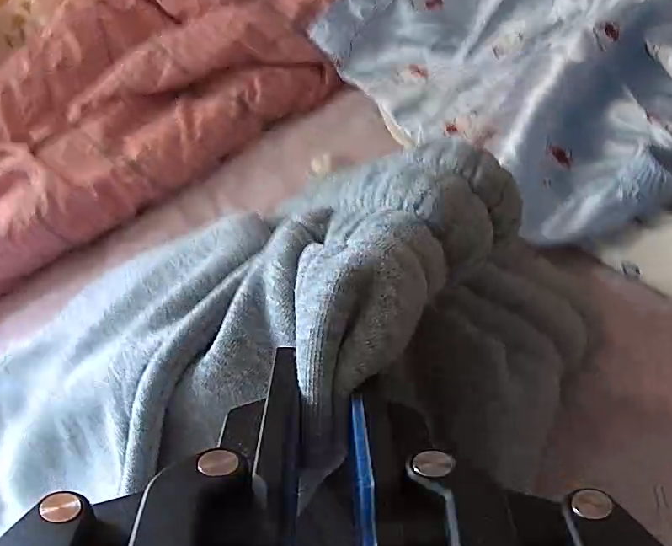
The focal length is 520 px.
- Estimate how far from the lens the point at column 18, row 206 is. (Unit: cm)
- 45.9cm
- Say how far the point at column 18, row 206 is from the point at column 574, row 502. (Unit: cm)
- 54.4cm
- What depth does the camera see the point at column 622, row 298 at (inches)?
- 7.6in
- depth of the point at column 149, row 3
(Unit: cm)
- 72.7cm
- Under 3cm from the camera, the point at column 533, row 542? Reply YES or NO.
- NO
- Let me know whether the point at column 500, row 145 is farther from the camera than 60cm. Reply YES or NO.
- NO
